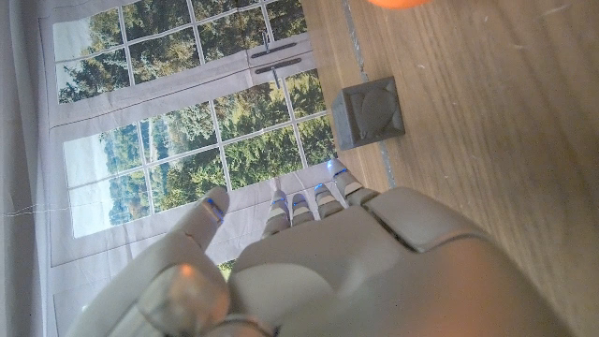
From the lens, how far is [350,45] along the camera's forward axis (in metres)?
0.304

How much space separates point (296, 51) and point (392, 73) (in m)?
0.431

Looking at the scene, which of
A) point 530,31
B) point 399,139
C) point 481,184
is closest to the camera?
point 530,31

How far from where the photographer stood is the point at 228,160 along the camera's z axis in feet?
1.781

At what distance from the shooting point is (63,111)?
0.570 meters

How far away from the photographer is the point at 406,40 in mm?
180

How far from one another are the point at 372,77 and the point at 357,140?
9.7cm

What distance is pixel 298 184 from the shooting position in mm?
534

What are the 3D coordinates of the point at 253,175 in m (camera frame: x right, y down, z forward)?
(-0.106, 0.006, 0.536)

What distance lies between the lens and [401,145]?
0.732 feet

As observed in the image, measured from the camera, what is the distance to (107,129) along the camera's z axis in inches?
22.10

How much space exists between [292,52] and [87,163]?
0.606m

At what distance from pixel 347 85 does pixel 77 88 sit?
73.3 cm

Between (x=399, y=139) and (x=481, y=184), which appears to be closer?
(x=481, y=184)

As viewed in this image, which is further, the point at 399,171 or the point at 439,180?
the point at 399,171

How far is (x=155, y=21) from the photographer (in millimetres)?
602

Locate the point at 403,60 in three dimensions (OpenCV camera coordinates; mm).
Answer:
(99, -94, 189)

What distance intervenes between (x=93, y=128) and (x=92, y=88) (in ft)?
0.358

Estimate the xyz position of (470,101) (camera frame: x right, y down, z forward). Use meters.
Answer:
(0.110, -0.041, 0.132)

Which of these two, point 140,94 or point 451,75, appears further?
point 140,94

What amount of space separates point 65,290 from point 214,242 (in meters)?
0.368

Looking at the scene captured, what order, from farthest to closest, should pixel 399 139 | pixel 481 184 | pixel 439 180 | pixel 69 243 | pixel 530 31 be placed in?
pixel 69 243 → pixel 399 139 → pixel 439 180 → pixel 481 184 → pixel 530 31

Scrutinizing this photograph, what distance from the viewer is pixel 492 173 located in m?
0.127
